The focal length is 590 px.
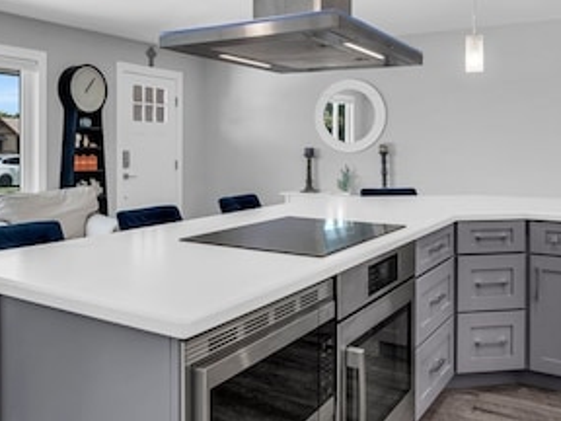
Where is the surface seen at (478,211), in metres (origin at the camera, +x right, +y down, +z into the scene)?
(0.98, -0.01, 3.11)

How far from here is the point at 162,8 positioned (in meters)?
4.40

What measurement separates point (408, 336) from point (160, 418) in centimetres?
144

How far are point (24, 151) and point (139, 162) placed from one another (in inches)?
50.2

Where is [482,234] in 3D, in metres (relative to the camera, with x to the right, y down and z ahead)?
(0.97, 0.10, 3.03)

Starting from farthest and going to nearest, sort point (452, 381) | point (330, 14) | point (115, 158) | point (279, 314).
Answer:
point (115, 158) → point (452, 381) → point (330, 14) → point (279, 314)

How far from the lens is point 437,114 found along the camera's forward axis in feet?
18.7

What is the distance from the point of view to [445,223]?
2785 millimetres

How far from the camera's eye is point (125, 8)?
172 inches

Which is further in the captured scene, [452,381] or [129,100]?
[129,100]

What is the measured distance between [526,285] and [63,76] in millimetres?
3911

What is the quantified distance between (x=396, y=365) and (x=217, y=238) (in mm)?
852

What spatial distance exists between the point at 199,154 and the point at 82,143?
71.2 inches

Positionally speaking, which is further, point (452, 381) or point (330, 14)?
point (452, 381)

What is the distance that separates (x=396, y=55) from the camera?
2595mm

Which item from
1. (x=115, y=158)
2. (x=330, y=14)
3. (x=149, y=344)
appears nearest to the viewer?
(x=149, y=344)

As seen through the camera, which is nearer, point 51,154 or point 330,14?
point 330,14

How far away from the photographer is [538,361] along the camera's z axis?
10.2 ft

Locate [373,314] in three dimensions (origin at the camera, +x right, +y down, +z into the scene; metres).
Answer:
(0.30, 0.35, 2.10)

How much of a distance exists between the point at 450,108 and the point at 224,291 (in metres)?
4.70

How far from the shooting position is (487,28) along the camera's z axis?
541 centimetres

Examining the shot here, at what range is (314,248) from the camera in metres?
1.96

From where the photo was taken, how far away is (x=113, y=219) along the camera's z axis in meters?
4.91
